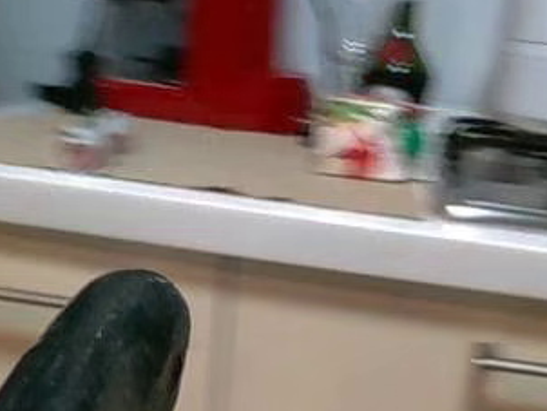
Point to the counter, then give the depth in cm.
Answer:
(288, 218), 50.8 cm

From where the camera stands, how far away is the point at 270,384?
21.72 inches

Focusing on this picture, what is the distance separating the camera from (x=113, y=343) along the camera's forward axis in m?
0.079

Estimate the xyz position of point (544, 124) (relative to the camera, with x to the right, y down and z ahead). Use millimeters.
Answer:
(300, -90, 797)

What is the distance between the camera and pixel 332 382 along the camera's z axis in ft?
1.780

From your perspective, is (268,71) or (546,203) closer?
(546,203)

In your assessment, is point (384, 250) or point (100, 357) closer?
point (100, 357)

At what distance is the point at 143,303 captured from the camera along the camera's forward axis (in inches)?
3.55

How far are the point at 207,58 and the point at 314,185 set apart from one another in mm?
315

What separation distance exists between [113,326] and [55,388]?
14mm

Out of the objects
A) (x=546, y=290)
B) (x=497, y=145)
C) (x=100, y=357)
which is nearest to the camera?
(x=100, y=357)

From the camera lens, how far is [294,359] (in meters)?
0.543

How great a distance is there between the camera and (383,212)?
1.769 feet

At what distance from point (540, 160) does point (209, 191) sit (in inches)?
13.86

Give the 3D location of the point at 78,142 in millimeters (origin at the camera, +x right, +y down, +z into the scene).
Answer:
(-146, -47, 568)

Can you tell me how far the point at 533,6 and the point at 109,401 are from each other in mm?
820

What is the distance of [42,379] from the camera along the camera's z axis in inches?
2.75

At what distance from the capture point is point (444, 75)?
1016 mm
